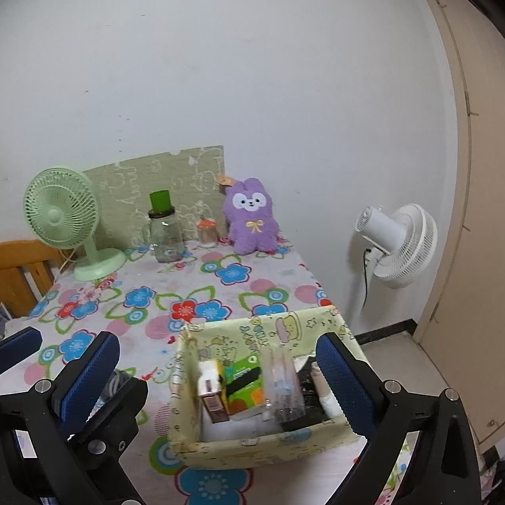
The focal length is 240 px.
Am I right that the purple plush bunny is wider than 0.05 m? True or false?
=> True
Determine the distance from the white floor fan at 402,238 to the yellow cartoon-print fabric box at 231,340. Measure in meters. Number only.
=> 0.644
How far is the white floor fan from where the picture was taken in meters? Number only.
=> 0.581
Which of the yellow cartoon-print fabric box or the purple plush bunny is the shorter distance from the camera?
=> yellow cartoon-print fabric box
